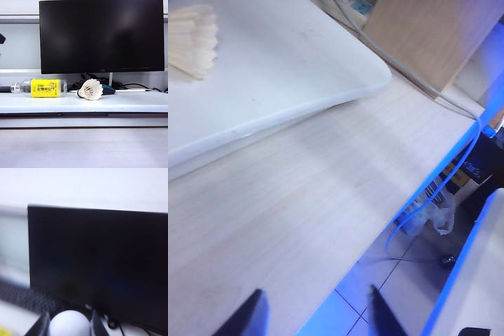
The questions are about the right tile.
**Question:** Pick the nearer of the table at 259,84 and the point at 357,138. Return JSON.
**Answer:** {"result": "table at 259,84"}

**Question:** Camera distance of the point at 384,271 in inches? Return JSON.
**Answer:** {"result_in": 48.5}

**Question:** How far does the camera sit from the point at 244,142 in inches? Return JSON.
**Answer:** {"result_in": 12.9}

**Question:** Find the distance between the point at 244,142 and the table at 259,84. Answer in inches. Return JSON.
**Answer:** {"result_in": 2.4}

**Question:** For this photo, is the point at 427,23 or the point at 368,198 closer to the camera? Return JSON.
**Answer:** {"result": "point at 368,198"}

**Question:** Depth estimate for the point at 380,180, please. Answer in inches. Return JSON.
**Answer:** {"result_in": 15.8}

